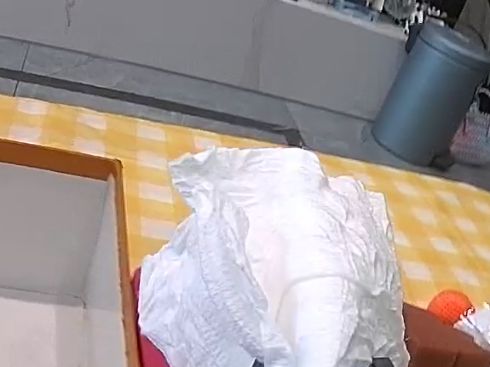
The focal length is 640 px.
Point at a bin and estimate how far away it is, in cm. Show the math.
Location: (433, 90)
Edge pixels: (400, 156), (462, 34)
Apparent span = √((462 - 400)² + (156 - 34)²) = 137 px
True span ≈ 42.7 cm
Distance from the camera = focal length · true span / apparent span = 640 · 42.7 / 137 = 199.5 cm
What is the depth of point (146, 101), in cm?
159.2
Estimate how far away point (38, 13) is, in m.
1.555
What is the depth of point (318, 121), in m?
1.927
